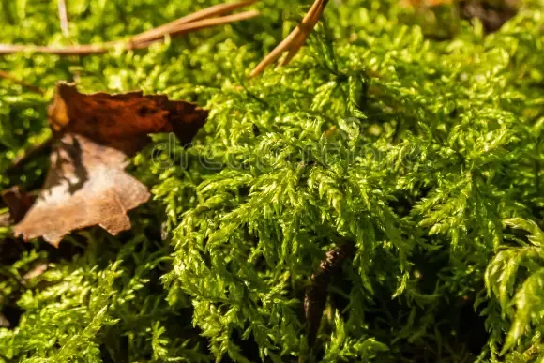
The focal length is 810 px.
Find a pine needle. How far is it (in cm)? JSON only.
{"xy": [143, 37], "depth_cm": 14.2}
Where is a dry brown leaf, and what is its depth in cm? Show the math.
Location: (99, 158)
Endpoints: (30, 239), (156, 95)
Span in pixels = √((156 - 30)² + (239 - 95)²) = 191 px
True span ≈ 2.9 cm
Distance = focal length × true span / span in pixels = 810 × 2.9 / 191 = 12.3 cm
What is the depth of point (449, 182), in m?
0.111
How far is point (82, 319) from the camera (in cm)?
11.2
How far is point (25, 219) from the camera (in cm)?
12.2
